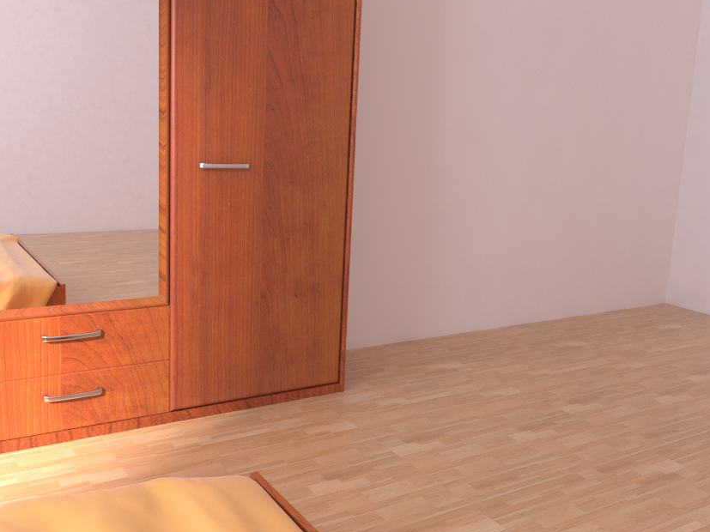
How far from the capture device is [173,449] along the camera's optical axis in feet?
8.20

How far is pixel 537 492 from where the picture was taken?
2.32 metres

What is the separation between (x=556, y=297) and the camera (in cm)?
432

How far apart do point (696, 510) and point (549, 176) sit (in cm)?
222

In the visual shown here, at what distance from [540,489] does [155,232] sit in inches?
58.1

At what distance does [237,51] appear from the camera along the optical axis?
257 cm

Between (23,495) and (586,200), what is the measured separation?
3.26m

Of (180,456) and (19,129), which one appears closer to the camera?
(19,129)

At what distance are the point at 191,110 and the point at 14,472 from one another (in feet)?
4.09

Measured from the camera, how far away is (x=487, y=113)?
12.4 feet

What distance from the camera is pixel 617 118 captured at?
4310 mm

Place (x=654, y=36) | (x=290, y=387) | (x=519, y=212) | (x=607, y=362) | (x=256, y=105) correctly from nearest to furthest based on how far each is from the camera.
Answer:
(x=256, y=105), (x=290, y=387), (x=607, y=362), (x=519, y=212), (x=654, y=36)

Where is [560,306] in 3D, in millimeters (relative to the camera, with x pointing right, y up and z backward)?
(1178, -234, -4353)

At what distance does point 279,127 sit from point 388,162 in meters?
0.93

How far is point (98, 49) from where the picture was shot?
2329mm

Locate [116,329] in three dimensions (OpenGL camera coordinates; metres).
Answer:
(-0.79, -0.21, -2.54)

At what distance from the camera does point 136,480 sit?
7.50 feet

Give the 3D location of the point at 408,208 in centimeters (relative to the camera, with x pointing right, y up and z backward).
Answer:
(26, 28, -364)

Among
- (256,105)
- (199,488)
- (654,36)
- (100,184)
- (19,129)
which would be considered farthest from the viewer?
(654,36)

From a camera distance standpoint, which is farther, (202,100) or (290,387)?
(290,387)

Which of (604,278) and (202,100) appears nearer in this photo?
(202,100)

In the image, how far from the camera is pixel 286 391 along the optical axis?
2945 mm

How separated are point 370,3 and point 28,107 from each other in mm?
1630
